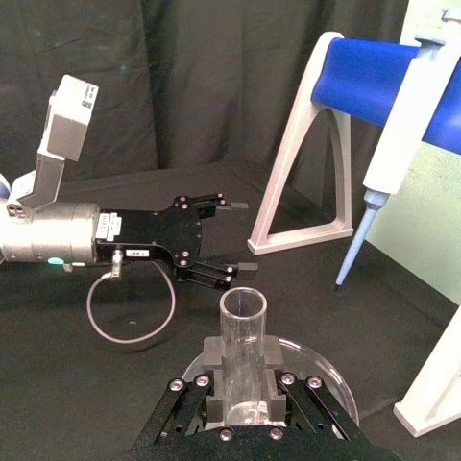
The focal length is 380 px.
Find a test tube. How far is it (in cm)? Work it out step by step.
Position in the image: (242, 304)
Opposite edges: (222, 356), (263, 356)
Size in the image = 263 - 222 = 41 px
True size ≈ 1.5 cm
Depth = focal length × true size / size in the image = 380 × 1.5 / 41 = 13.9 cm
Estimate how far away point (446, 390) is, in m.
0.287
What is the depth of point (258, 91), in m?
0.767
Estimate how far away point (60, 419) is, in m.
0.315
